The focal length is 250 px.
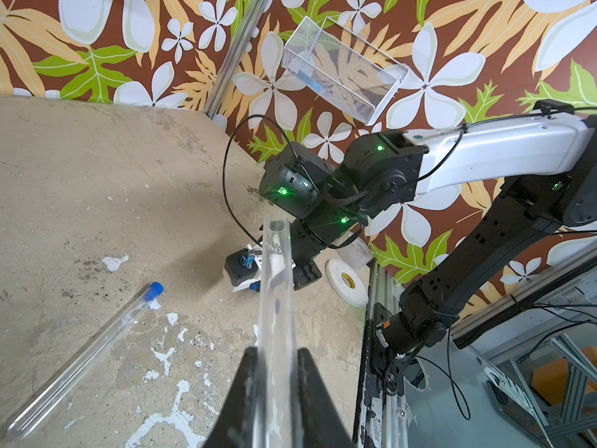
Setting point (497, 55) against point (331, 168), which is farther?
point (497, 55)

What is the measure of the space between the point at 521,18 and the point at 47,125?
91.9 centimetres

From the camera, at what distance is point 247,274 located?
29.3cm

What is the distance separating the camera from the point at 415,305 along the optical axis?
0.485 metres

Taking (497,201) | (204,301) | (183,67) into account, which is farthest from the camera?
(183,67)

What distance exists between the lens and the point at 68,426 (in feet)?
0.614

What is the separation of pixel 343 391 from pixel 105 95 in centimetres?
71.8

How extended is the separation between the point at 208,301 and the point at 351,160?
10.20 inches

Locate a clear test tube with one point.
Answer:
(273, 290)

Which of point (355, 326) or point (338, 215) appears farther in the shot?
point (355, 326)

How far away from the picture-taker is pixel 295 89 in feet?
2.465

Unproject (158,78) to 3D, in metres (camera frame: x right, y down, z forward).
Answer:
(-0.356, -0.347, 0.604)

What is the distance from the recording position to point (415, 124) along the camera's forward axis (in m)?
0.679

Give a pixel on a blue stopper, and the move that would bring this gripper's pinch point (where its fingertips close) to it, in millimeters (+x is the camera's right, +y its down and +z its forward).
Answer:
(154, 290), offset (-166, 26, 195)

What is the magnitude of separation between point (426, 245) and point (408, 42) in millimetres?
499

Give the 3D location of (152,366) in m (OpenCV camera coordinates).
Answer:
(-0.154, 0.139, 0.251)

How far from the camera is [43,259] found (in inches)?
9.67

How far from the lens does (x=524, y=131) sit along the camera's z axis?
28.4 cm

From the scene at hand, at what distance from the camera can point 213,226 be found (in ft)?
1.489
